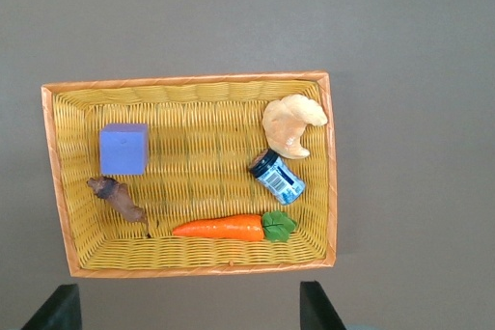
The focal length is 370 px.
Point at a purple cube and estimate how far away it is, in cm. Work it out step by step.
Position in the image: (123, 140)
Opposite edges: (123, 123), (123, 174)
Apparent size = 174 - 123 = 51 px
Real size: about 7.2 cm
Distance = focal length * real size / apparent size = 370 * 7.2 / 51 = 52.2 cm
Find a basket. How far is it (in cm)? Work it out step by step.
Position in the image: (202, 119)
Opposite edges: (54, 182), (335, 169)
Apparent size = sqrt((335 - 54)^2 + (182 - 169)^2) = 281 px
Real size: about 39.2 cm
Distance = focal length * real size / apparent size = 370 * 39.2 / 281 = 51.6 cm
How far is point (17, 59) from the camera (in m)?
0.563
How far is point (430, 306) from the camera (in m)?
0.621
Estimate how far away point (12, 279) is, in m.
0.616
